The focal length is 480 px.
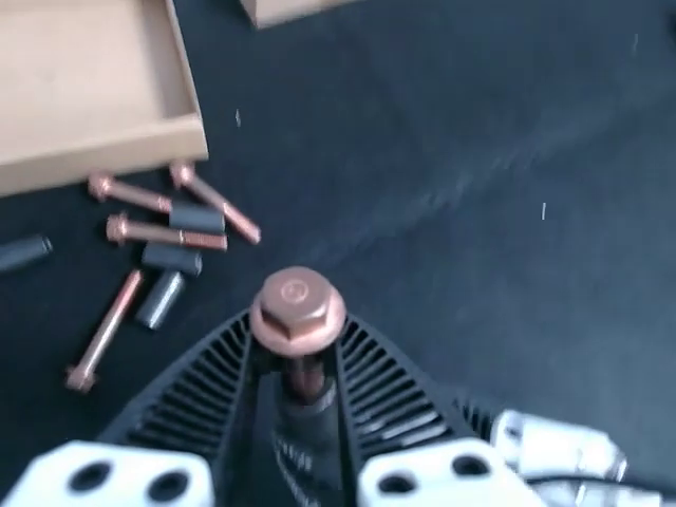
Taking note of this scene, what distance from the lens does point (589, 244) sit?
1.192 ft

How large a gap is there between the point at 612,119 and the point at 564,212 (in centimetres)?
11.0

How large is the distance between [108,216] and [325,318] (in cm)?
24.7

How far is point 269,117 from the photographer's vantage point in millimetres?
359

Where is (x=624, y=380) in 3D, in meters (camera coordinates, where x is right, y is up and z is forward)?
(0.197, -0.088, 0.330)

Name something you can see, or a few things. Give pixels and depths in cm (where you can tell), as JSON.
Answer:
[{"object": "copper bolt", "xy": [298, 306], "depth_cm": 11.2}, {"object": "cardboard box", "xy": [96, 138]}]

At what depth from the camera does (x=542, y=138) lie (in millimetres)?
391

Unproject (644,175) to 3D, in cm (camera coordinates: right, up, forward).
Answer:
(25.3, 6.4, 39.4)

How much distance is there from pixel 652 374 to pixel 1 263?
428 millimetres

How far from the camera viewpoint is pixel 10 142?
0.305m

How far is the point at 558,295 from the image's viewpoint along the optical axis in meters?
0.345

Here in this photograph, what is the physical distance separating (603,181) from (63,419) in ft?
1.359

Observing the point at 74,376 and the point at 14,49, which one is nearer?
the point at 74,376

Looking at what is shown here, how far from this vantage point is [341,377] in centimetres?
9.9

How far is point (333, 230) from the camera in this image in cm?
33.5

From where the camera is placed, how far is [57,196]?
309mm

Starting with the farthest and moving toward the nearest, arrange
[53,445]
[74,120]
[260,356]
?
[74,120] > [53,445] > [260,356]

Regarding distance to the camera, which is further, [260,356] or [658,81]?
[658,81]
